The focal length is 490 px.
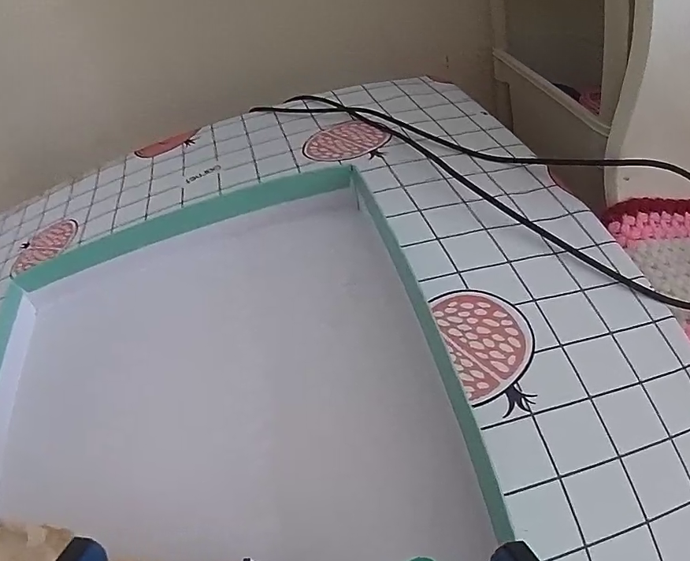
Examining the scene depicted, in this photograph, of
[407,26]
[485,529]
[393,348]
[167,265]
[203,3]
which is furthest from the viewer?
[407,26]

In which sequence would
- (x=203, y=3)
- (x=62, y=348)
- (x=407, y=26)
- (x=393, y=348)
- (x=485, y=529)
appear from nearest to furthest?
(x=485, y=529) → (x=393, y=348) → (x=62, y=348) → (x=203, y=3) → (x=407, y=26)

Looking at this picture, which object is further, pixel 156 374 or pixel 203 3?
pixel 203 3

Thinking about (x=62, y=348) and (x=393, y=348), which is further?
(x=62, y=348)

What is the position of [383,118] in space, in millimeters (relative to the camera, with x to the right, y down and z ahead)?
(32, -130, 371)

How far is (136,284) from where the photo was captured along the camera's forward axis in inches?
10.91

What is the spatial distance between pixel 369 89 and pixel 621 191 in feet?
0.855

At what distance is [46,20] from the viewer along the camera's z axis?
376 millimetres

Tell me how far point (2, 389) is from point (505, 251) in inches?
11.61

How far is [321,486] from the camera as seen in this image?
17.2 cm

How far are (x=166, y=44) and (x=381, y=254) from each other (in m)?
0.353

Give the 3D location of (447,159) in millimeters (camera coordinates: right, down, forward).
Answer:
(72, -88, 334)

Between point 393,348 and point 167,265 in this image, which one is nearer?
point 393,348

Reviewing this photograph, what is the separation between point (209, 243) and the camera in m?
0.290

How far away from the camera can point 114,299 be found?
10.70 inches

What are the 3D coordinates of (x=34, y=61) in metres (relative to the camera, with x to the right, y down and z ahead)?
(-0.306, -0.256, 0.398)

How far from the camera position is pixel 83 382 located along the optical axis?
22.9 centimetres

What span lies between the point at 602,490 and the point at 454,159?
0.242 meters

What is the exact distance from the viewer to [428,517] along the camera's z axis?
0.519 ft

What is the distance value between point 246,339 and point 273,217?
0.090m

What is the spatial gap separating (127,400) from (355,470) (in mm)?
119

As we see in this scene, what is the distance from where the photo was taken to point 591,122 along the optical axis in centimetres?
34.3

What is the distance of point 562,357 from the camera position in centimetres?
20.4
